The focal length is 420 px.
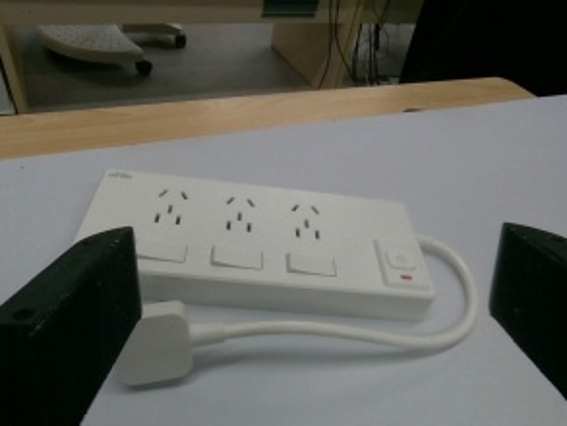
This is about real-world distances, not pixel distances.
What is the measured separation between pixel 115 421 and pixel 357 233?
0.175 metres

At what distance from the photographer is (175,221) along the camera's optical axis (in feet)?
0.841

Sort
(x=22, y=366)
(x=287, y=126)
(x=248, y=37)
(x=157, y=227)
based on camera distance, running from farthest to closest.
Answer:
(x=248, y=37)
(x=287, y=126)
(x=157, y=227)
(x=22, y=366)

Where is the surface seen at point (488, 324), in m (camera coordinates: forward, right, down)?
(0.274, 0.133, 0.072)

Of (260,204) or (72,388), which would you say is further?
(260,204)

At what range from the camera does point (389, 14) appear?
1.612 m

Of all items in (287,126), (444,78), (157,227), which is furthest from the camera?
(444,78)

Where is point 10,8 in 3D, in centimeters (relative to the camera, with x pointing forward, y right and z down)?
(113.0, -74.8, -55.9)

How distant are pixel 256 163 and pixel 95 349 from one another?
0.288 m

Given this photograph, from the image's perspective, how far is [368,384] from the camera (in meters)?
0.228

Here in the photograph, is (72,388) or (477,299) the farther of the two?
(477,299)

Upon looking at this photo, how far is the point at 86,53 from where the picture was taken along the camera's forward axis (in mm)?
1633

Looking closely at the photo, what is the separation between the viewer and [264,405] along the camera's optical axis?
21.0 cm

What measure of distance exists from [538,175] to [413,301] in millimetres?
265

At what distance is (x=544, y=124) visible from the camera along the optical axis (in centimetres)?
51.5

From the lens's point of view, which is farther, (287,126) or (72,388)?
(287,126)

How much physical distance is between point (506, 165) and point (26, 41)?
2053 mm

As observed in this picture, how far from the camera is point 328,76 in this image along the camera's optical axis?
1776 mm

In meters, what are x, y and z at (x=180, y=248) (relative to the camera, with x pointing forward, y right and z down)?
(0.241, -0.059, 0.021)

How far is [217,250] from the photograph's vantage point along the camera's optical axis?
24.2cm

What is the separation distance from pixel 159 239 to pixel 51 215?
0.291 ft

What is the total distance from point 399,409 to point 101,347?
0.620ft

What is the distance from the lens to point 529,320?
88mm
